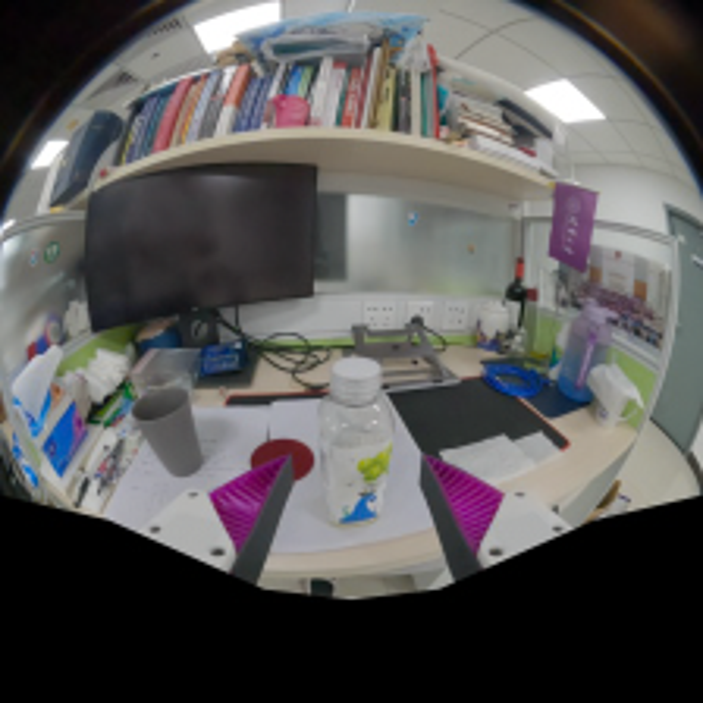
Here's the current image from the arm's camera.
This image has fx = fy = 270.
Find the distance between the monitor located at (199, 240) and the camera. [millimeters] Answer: 472 mm
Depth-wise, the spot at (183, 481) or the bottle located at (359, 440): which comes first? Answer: The bottle located at (359, 440)
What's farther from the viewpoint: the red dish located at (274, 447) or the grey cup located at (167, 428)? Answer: The red dish
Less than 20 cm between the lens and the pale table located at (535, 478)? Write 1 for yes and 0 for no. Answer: 0
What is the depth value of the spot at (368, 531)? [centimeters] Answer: 24.8 cm
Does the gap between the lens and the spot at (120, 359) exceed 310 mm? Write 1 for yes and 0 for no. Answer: 1
